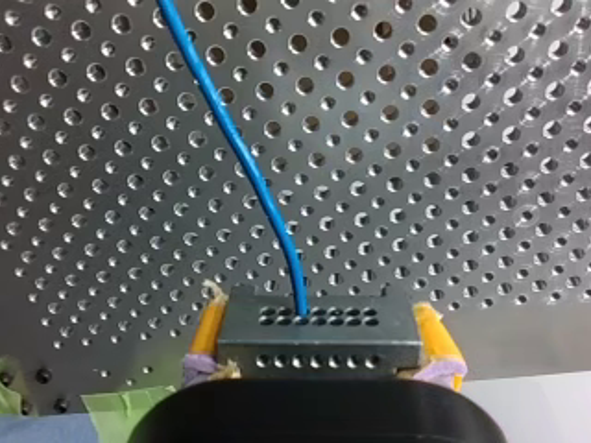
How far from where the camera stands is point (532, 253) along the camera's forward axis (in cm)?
31.5

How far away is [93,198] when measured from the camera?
0.31m

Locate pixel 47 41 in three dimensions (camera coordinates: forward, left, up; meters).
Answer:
(0.270, 0.117, 0.085)

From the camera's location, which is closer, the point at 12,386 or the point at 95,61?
the point at 95,61

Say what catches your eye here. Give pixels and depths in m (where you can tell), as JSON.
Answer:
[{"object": "perforated table", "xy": [519, 139], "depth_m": 0.281}, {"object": "blue cable", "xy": [242, 157]}, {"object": "grey connector", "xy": [318, 338]}]

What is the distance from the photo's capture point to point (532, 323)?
34.0cm

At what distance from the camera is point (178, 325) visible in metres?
0.35

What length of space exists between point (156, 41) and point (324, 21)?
0.08 metres

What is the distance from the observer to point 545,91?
0.879ft

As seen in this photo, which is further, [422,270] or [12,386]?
[12,386]

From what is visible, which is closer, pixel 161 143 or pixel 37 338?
pixel 161 143

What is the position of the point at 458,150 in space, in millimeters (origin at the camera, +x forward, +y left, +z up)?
(286, -84, 37)

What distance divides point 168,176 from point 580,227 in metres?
0.23

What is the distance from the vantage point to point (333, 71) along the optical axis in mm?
269

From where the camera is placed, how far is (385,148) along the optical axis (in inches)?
11.34

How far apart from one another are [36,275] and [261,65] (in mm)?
191

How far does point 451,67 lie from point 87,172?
195mm

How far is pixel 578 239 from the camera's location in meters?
0.31
